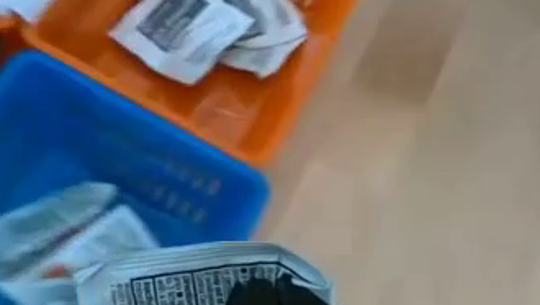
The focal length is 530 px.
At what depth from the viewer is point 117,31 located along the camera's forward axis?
0.896 feet

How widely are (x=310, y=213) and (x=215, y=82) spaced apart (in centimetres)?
8.5

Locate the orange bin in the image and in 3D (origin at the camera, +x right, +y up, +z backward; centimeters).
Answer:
[238, 102], at (-1.7, 2.6, -28.3)

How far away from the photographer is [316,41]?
0.274 meters

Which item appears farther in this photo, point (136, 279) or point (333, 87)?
point (333, 87)

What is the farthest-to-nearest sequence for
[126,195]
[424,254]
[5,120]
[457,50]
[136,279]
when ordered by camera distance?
[457,50], [424,254], [126,195], [5,120], [136,279]

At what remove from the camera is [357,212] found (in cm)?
27.9

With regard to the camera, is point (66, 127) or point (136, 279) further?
point (66, 127)

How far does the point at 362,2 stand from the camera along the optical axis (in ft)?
1.134

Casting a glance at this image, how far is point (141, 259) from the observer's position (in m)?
0.129

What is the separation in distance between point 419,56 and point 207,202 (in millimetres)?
180

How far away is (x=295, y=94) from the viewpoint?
0.762 feet

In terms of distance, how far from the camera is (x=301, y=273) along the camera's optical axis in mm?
129

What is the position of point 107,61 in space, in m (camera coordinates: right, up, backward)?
(-0.083, 0.046, -0.270)

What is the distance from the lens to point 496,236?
297 mm

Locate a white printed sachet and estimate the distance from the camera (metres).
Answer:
[174,291], 0.127 metres

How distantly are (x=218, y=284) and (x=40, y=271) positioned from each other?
11.8 centimetres

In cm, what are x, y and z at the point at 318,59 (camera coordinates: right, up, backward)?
(2.1, 4.1, -24.6)

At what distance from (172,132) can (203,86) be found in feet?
0.266
